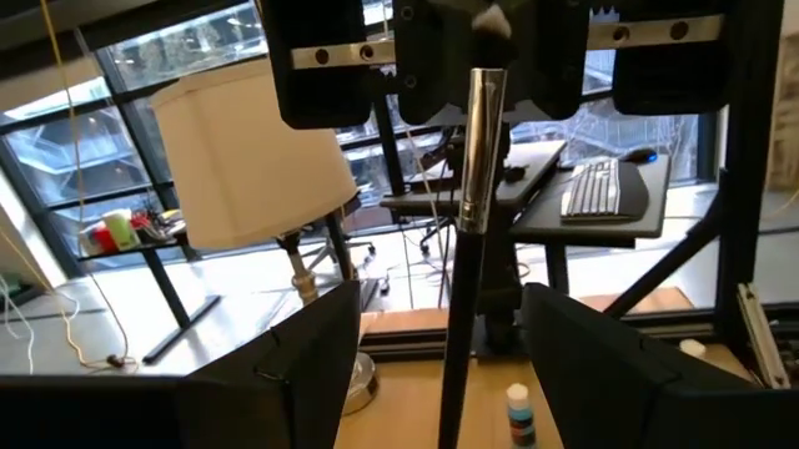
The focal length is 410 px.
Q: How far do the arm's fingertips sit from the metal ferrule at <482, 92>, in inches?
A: 2.1 in away.
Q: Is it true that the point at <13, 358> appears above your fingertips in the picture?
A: No.
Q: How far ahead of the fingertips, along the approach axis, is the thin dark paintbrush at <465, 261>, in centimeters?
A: Looks like 0.7 cm.
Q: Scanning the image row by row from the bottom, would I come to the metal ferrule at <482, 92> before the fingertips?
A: No.
